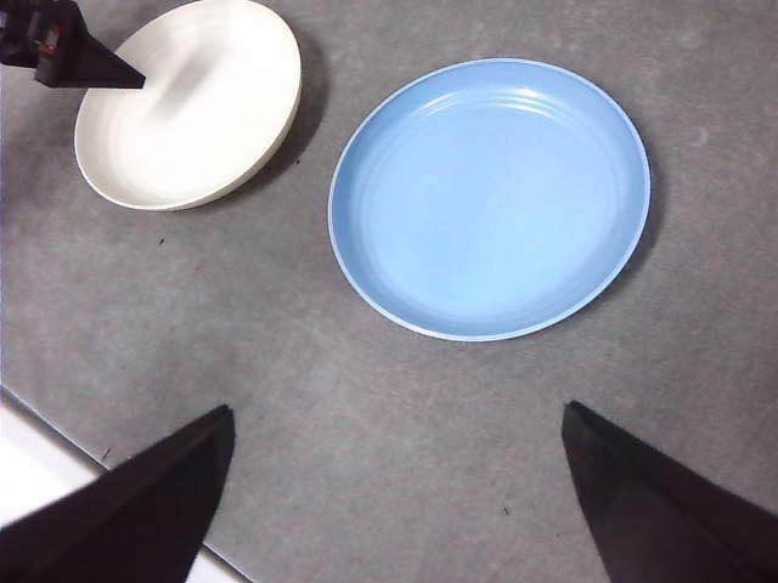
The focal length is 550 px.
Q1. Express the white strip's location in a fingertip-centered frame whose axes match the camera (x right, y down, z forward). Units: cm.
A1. (-25.1, 8.5, 25.8)

